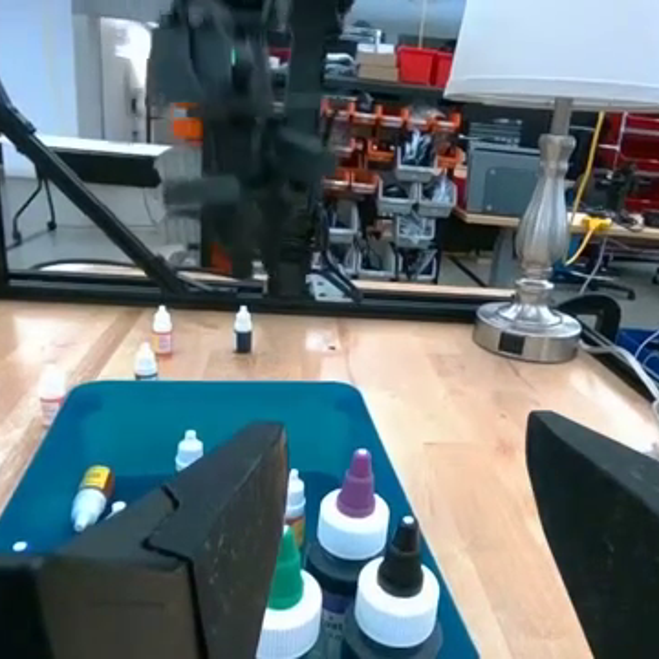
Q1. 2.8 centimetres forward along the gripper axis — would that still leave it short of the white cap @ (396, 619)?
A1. Yes.

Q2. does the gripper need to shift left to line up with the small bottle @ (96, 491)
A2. Yes.

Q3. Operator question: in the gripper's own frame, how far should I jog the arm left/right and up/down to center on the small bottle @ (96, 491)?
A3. Move the gripper 163 millimetres left and 158 millimetres down.

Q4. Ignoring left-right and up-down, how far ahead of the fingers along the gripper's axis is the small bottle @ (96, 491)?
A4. 202 millimetres more.

